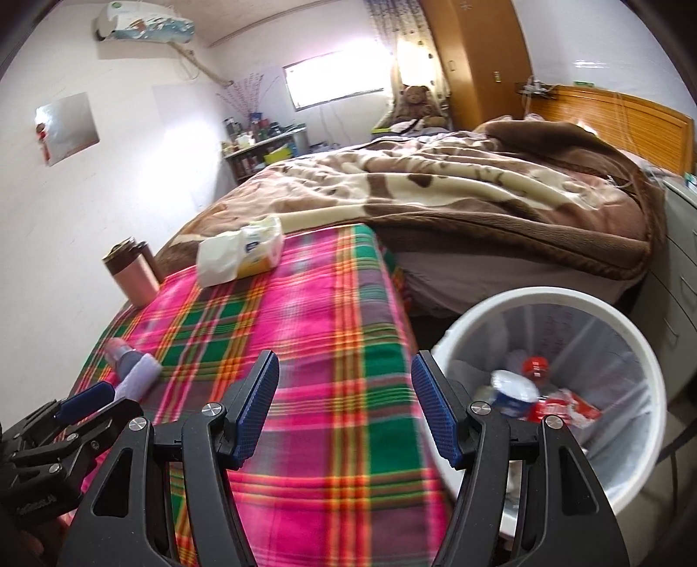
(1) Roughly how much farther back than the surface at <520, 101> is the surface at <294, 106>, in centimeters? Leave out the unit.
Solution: 94.4
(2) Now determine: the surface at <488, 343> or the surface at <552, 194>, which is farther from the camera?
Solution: surface at <552, 194>
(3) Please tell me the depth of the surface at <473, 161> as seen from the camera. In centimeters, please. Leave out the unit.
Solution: 70.6
